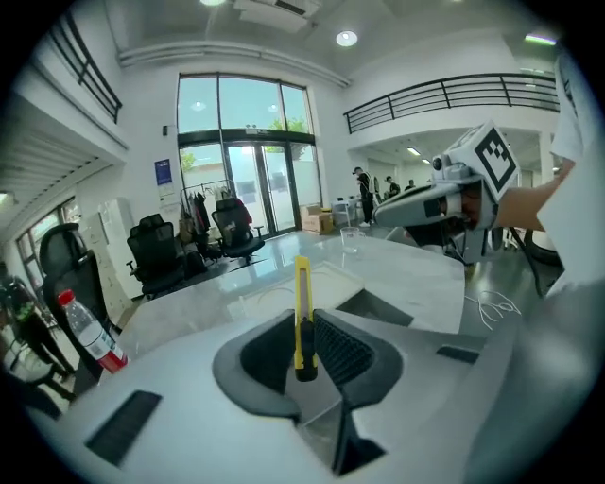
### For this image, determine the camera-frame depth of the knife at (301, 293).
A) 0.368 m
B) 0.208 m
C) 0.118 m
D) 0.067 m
C

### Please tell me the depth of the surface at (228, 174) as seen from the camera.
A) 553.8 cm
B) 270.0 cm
B

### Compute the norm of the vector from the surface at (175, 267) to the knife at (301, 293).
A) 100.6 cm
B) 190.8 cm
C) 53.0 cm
B

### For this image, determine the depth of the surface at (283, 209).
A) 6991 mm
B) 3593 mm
B

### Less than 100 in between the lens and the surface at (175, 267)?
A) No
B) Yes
B

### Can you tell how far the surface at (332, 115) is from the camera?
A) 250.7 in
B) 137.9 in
B

